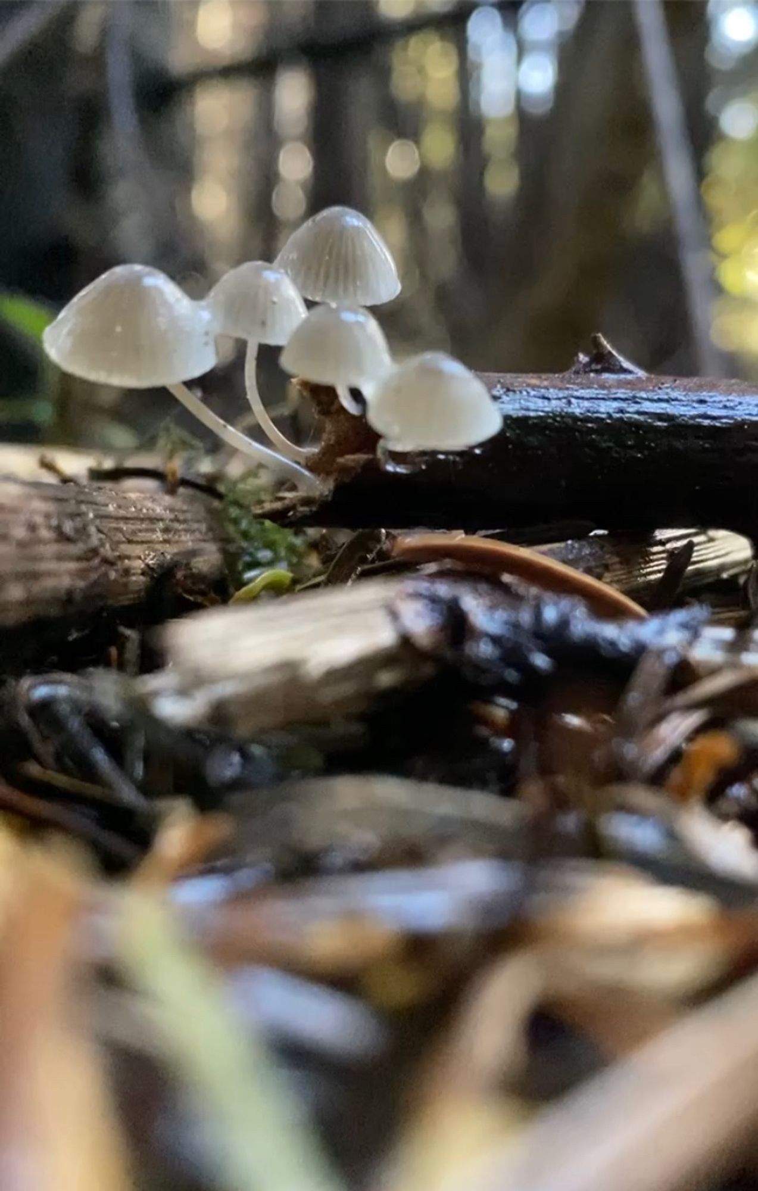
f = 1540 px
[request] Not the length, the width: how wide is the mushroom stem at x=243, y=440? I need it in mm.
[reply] 1 mm
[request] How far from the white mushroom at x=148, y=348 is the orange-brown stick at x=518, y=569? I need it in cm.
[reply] 2.6 cm
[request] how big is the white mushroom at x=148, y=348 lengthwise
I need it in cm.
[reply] 1.8 cm
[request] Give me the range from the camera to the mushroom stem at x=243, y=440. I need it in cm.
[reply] 10.3 cm
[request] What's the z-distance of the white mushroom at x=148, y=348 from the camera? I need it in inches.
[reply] 3.6 in
